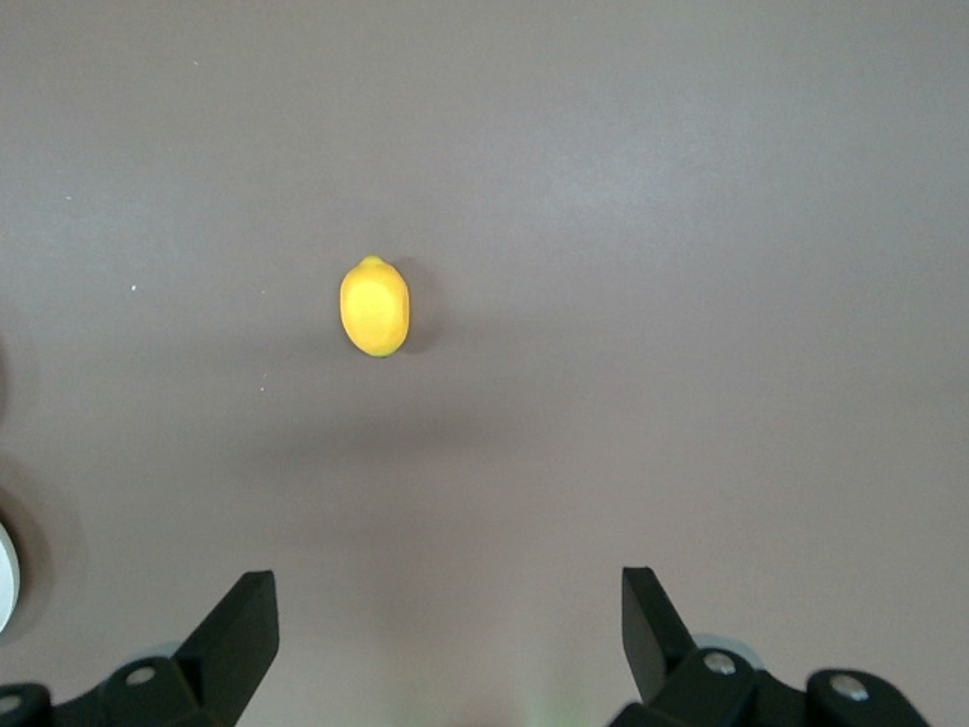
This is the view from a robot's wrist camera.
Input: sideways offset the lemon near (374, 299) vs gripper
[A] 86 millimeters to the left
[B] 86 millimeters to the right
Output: A
